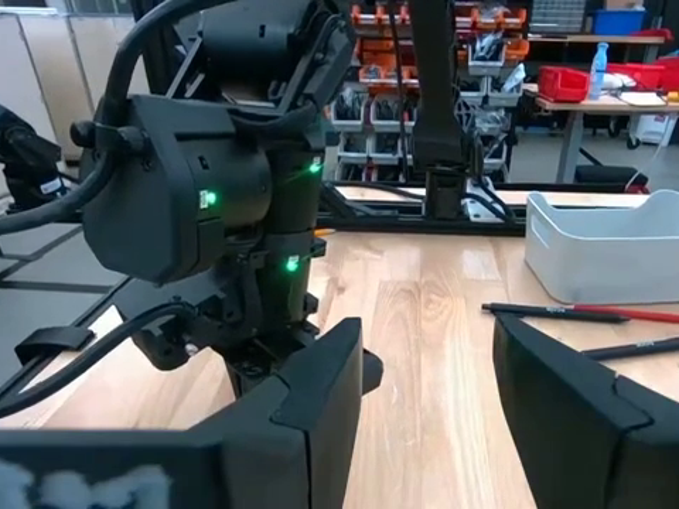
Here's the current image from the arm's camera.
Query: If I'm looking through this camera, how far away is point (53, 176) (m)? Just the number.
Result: 0.702
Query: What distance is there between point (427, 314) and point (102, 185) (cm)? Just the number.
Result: 33.5
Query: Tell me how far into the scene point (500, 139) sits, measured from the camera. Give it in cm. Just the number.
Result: 207.0
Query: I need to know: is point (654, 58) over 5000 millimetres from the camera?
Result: nope
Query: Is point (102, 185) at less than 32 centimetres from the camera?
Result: yep
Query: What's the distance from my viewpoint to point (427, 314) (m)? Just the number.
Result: 0.458
